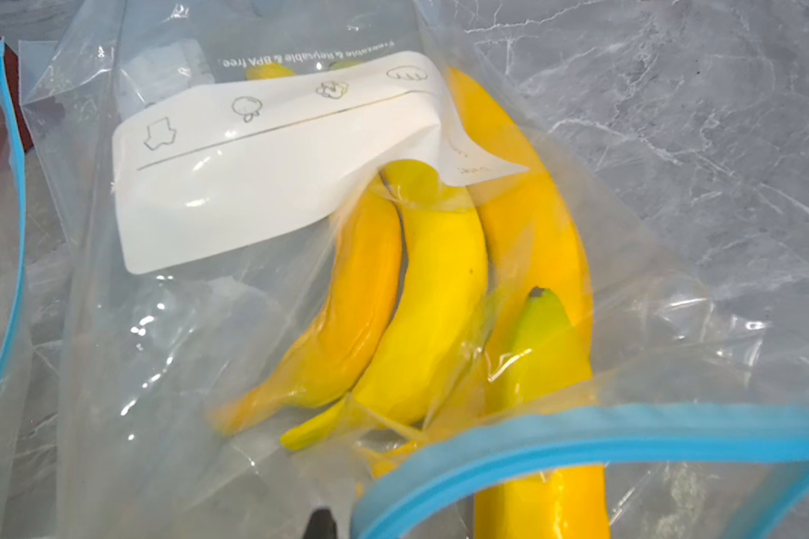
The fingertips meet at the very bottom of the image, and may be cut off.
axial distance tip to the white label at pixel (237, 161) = 12.9cm
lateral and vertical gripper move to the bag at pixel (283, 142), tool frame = 2.7cm left; 3.0cm up
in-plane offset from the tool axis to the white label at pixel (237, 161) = 4.5cm left; 2.4cm up
